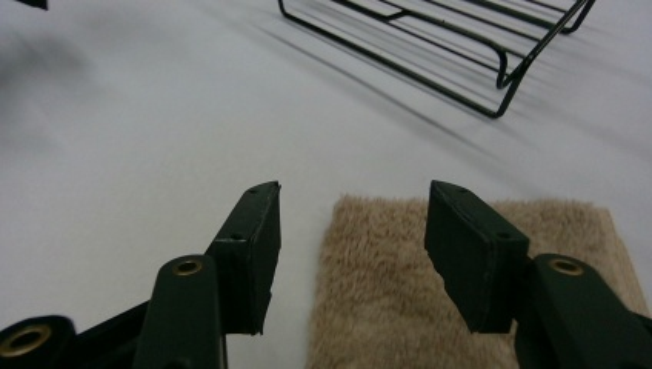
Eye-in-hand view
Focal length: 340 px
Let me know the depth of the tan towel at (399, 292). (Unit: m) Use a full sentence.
In camera coordinates, the tan towel at (399, 292) has a depth of 0.148 m.
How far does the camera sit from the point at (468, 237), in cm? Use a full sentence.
The estimated depth of the point at (468, 237) from the camera is 7.7 cm.
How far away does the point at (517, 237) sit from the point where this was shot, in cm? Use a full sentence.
The estimated depth of the point at (517, 237) from the camera is 7.0 cm.
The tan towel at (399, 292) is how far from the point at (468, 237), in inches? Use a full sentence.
The distance separating the point at (468, 237) and the tan towel at (399, 292) is roughly 3.1 in.
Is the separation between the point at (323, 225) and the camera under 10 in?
Yep.
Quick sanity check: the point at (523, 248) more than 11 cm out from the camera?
Nope.
